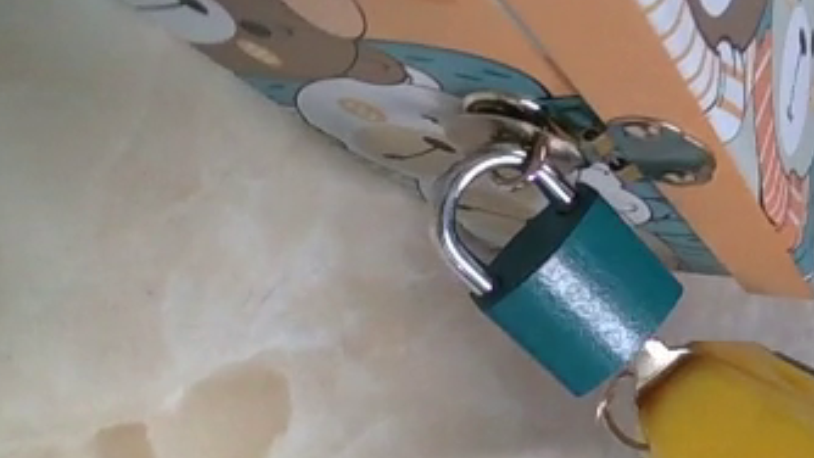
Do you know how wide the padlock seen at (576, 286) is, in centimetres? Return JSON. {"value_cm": 2.4}
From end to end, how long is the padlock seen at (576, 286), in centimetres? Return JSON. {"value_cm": 4.0}
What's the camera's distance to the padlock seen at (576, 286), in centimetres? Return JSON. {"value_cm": 14.0}
